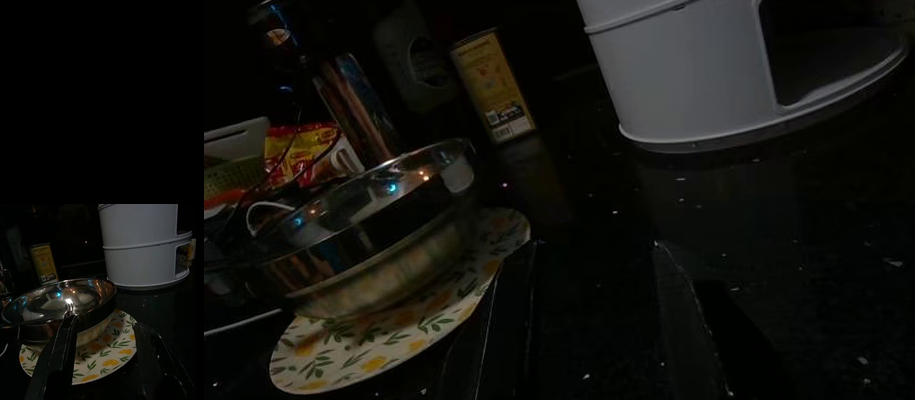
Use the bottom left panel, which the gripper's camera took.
Operator: depth of pixel (176, 220) relative to the fork seen at (70, 304), how much more
Robot: 3.4 inches
Operator: What is the true 3D distance from the fork seen at (70, 304) to pixel (176, 220)?
Robot: 11.5 inches
Operator: Camera distance of pixel (177, 366)?
Robot: 2.8 inches
Operator: How far would I have to move to get from pixel (51, 306) to pixel (156, 265) in a straight line?
Robot: 10.1 inches
Operator: Now determine: pixel (33, 273) or pixel (48, 336), which is farther from the camera?
Robot: pixel (33, 273)
